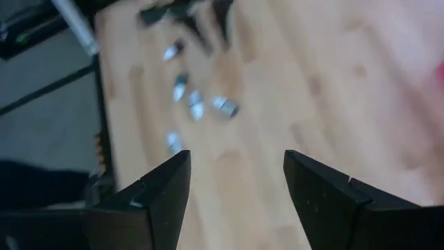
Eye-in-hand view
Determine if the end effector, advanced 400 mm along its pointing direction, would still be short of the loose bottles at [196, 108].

No

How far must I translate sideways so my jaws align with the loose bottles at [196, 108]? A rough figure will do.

Roughly 0.05 m to the left.

